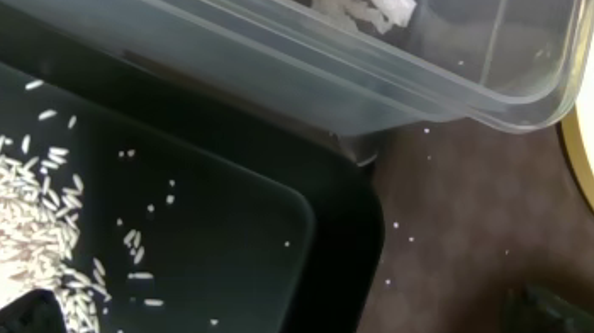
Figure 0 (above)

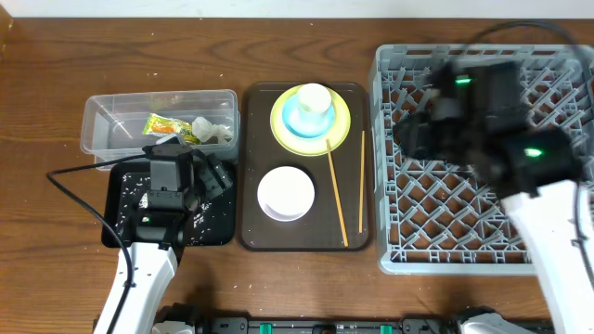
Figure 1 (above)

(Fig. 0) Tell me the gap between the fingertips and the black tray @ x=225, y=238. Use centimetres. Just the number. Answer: 11.4
